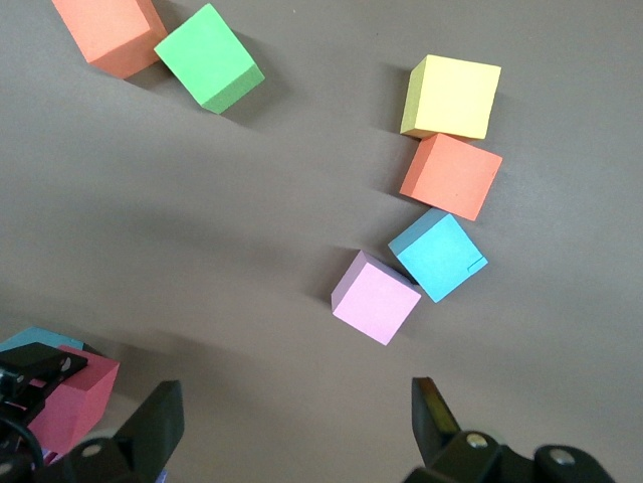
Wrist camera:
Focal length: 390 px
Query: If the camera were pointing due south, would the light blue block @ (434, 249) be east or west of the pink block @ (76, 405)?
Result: West
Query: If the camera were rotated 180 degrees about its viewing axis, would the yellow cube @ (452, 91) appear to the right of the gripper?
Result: No
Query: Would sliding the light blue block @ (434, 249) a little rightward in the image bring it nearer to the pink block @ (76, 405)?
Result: No
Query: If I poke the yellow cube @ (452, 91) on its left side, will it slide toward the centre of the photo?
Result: No
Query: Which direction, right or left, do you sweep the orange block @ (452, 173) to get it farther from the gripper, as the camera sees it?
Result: Right
